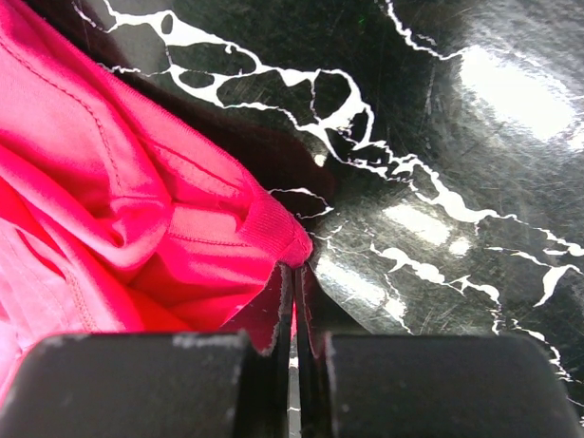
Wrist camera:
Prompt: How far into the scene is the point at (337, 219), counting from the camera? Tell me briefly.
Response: Depth: 6.1in.

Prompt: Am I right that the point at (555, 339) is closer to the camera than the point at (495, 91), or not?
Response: No

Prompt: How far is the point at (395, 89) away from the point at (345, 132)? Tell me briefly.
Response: ~0.9in

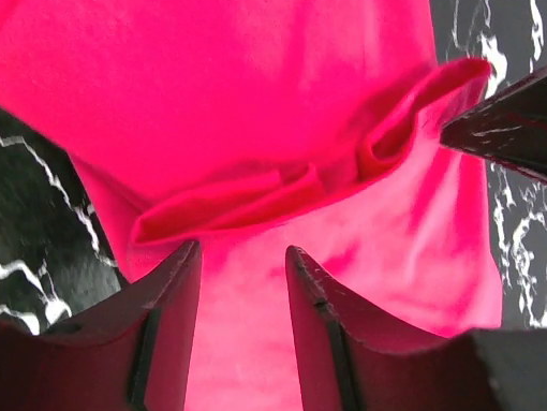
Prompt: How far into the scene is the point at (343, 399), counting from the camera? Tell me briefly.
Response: Depth: 2.5in.

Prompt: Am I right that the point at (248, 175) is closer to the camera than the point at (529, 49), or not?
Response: Yes

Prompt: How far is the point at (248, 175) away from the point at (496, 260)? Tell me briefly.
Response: ~9.6in

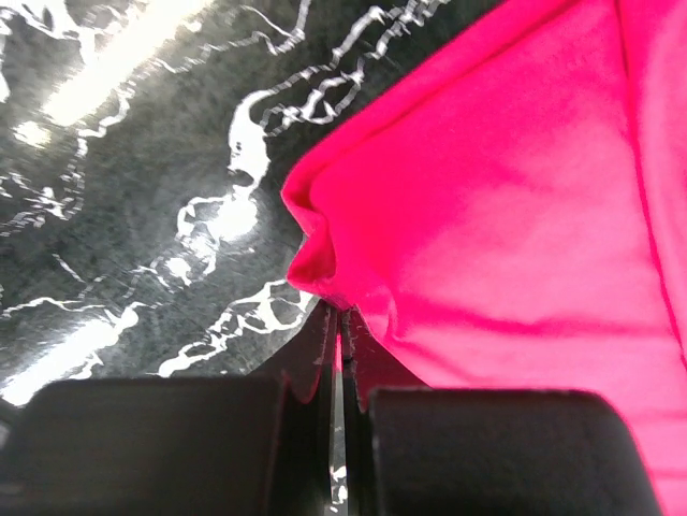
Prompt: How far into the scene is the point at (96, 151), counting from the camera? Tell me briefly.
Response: Depth: 6.2in.

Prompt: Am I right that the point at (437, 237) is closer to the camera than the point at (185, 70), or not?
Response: No

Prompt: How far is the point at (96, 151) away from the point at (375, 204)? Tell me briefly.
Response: ~4.4in

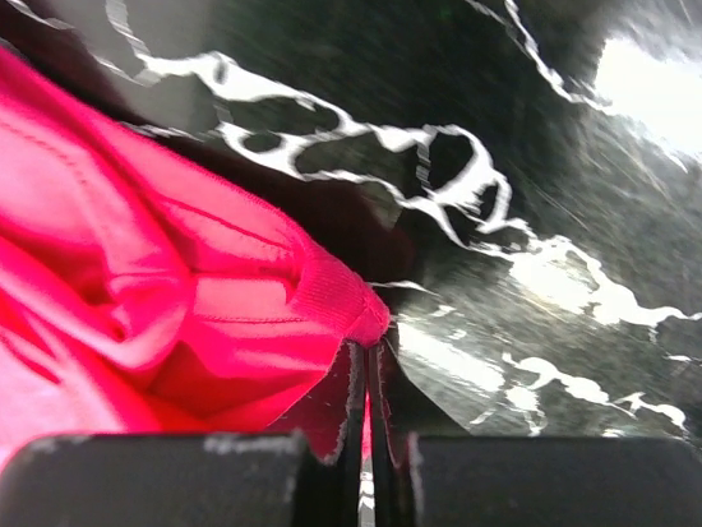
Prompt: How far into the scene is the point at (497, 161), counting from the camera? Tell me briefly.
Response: Depth: 4.8in.

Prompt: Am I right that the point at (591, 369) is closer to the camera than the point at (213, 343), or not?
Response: Yes

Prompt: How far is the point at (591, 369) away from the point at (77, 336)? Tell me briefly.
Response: ~6.7in

